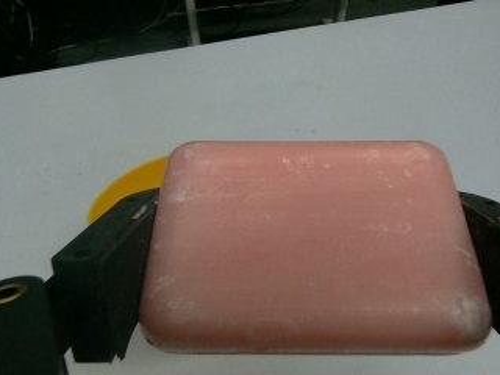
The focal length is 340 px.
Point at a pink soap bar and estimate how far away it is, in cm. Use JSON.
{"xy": [313, 260], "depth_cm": 7.2}
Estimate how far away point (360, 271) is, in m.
0.071
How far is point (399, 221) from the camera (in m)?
0.077
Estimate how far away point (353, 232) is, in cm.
7.5
